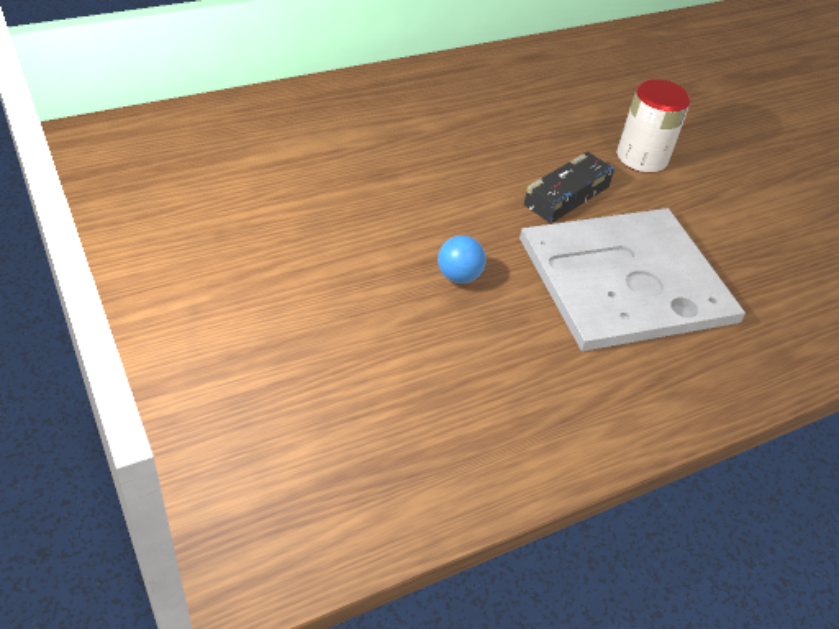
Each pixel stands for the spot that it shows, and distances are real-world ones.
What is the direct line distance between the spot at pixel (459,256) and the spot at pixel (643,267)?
23.7cm
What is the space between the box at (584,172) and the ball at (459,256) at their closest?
13.7cm
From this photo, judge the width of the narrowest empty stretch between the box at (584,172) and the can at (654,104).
5.6cm
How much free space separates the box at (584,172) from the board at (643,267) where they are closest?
1.7cm
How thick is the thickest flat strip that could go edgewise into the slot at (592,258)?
2.7cm
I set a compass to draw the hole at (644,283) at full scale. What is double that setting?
4.5cm
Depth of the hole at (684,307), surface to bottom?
1.4cm
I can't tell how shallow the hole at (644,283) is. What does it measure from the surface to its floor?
0.6cm
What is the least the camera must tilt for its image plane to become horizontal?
43 degrees
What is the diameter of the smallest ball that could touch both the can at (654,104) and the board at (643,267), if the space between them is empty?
9.2cm
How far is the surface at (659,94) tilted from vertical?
90 degrees
